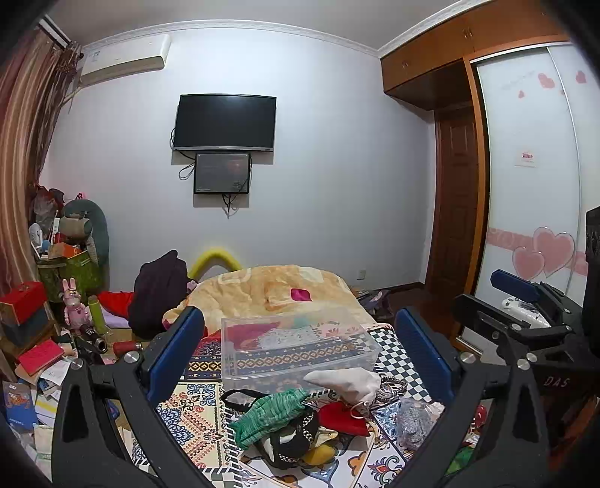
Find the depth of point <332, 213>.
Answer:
Around 1.894 m
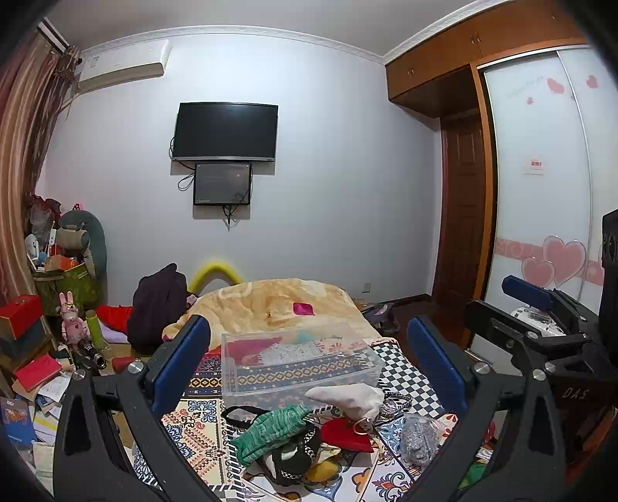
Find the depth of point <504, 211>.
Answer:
Around 1.050 m
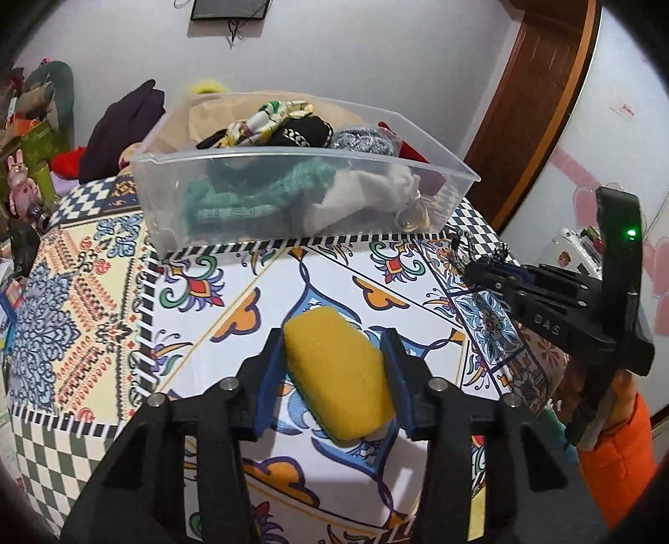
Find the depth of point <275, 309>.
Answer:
Around 0.150 m
